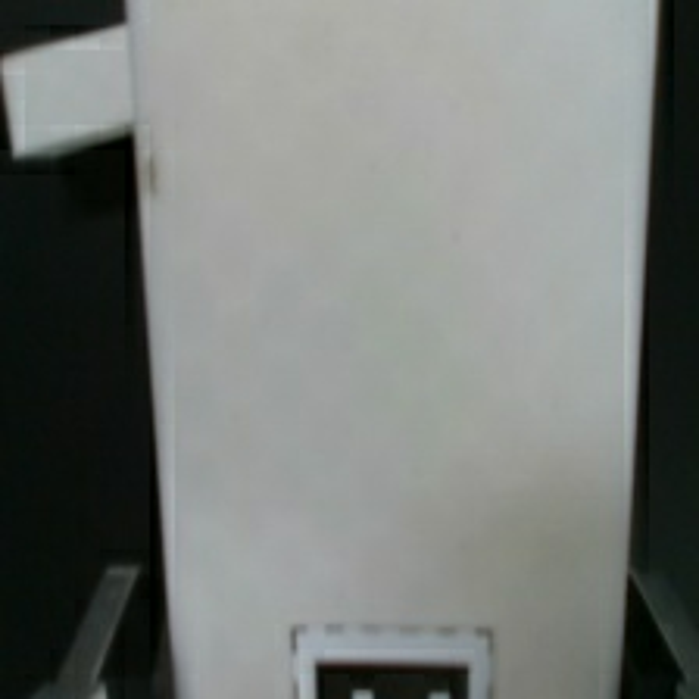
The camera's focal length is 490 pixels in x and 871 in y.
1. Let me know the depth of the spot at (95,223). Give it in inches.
9.0 inches.
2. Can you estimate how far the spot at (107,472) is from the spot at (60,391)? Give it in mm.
30 millimetres.
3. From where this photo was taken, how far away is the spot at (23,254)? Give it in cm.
22.7 centimetres.
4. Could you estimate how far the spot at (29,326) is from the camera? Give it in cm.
23.1 centimetres.
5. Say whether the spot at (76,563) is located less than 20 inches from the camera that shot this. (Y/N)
Y.
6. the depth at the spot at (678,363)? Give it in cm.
24.7 centimetres.
